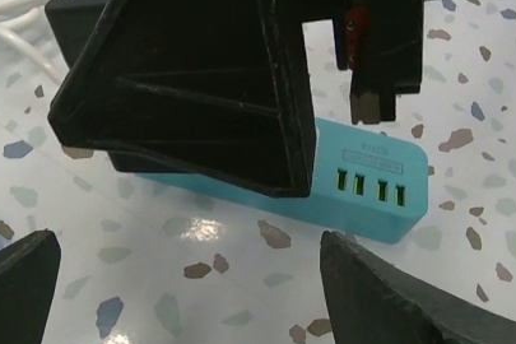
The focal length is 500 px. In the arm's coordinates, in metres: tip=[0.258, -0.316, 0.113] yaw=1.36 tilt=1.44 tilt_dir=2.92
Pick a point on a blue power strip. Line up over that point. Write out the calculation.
Blue power strip: pixel (370, 179)
Going straight down, the gripper lands at: (177, 335)
Offset right in the image ≈ 0.096 m
Offset up in the image ≈ 0.074 m
Image right, in the arm's axes = (cos(yaw), sin(yaw)) = (cos(1.36), sin(1.36)) = (0.209, 0.978)
Image up, in the arm's axes = (-sin(yaw), cos(yaw)) = (-0.978, 0.209)
Move = offset right × image right + offset up × image up = 0.096 × (0.209, 0.978) + 0.074 × (-0.978, 0.209) = (-0.052, 0.109) m
New position = tip + move = (0.258, -0.316) + (-0.052, 0.109) = (0.206, -0.207) m
Distance to move = √((-0.052)² + 0.109²) = 0.121 m
Already lined up (within 0.02 m)? 0.121 ≥ 0.02, so no
